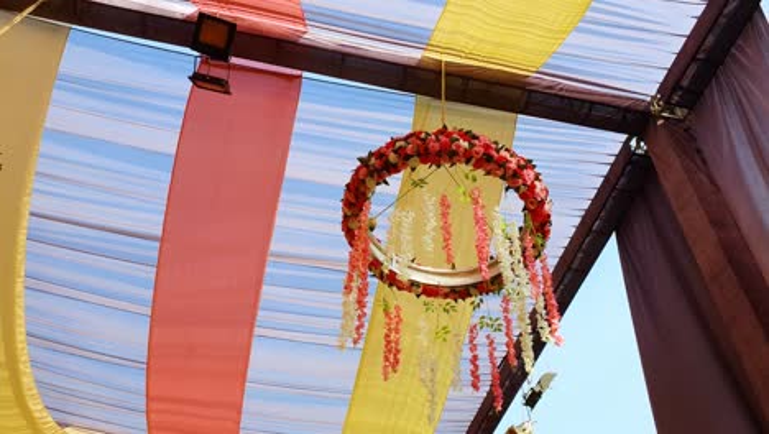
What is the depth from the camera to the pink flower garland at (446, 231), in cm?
317.2
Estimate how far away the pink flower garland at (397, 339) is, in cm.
325.7
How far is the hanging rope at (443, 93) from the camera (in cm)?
329.7
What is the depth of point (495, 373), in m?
3.246
